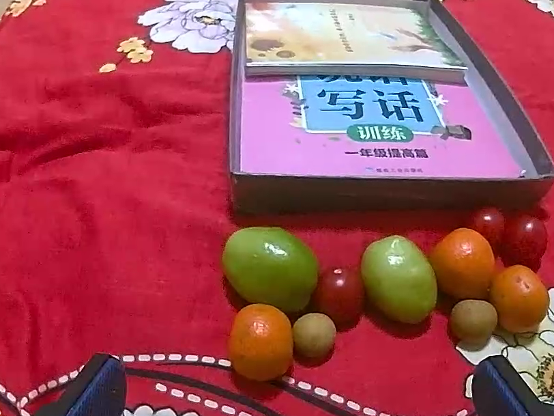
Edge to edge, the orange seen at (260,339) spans 1.2 inches.
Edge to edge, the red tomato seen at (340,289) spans 1.1 inches.
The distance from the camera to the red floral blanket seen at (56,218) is 9.7 inches.
